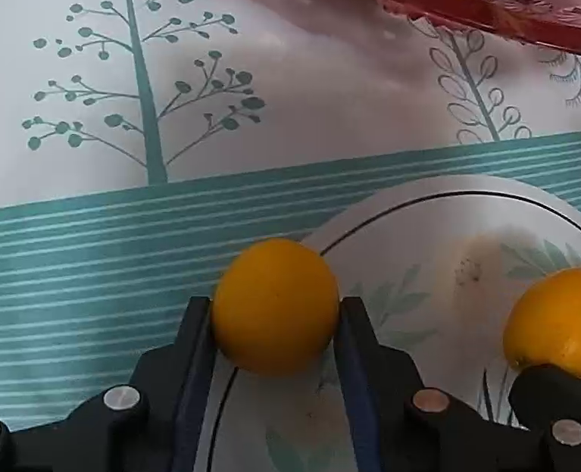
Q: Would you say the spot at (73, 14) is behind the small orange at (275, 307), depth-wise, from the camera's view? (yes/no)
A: yes
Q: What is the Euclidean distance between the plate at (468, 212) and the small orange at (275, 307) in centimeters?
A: approx. 8.7 cm
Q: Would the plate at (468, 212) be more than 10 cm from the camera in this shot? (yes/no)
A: yes
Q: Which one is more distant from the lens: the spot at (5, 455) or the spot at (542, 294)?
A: the spot at (542, 294)
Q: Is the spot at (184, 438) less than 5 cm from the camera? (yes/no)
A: no
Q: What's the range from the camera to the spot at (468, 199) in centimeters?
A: approx. 15.9 cm
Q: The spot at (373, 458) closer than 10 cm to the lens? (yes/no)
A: yes
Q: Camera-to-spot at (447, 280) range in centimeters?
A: approx. 14.8 cm
